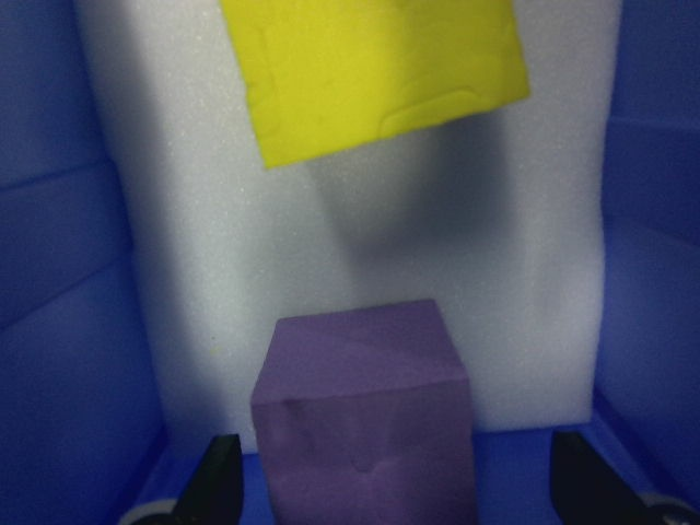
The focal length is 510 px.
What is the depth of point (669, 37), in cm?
13.6
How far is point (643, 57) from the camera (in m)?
0.149
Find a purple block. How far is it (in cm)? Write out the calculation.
Pixel: (365, 416)
Edge pixels: (253, 420), (473, 411)
Apparent size = √((473 - 253)² + (420 - 411)²) = 220 px
Physical size ≈ 5.9 cm
Depth = focal length · physical size / apparent size = 510 · 5.9 / 220 = 13.7 cm
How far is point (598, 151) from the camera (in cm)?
17.2
